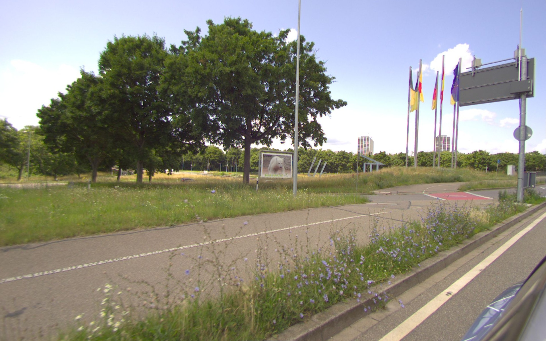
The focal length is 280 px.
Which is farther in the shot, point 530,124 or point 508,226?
point 530,124

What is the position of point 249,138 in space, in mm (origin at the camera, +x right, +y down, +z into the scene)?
(-1697, -2306, 23848)

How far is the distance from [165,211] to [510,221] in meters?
8.75

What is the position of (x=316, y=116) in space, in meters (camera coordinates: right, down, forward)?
(4.07, -4.18, 24.29)

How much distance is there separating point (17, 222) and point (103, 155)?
105 ft

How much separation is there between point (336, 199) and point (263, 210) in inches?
154

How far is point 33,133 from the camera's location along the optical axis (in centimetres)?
3047

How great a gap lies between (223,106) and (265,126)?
31.5ft

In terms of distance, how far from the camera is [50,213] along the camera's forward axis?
663 cm

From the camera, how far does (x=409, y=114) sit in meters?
53.6

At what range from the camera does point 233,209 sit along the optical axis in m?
7.09

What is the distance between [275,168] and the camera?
60.5 m

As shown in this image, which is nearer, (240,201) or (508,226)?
(508,226)

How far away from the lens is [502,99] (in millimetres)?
12190

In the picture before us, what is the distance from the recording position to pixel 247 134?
23.8 meters

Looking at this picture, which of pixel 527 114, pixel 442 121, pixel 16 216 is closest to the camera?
pixel 16 216

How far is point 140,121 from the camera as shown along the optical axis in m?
25.9

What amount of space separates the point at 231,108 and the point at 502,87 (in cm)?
1358

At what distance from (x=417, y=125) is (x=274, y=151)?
28879mm

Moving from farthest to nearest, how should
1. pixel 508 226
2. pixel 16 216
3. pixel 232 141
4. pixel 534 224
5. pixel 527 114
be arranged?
pixel 232 141
pixel 527 114
pixel 534 224
pixel 508 226
pixel 16 216

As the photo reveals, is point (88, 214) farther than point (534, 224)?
No

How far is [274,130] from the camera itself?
2434 cm

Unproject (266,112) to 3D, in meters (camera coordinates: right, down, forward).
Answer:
(-0.24, -4.90, 26.53)
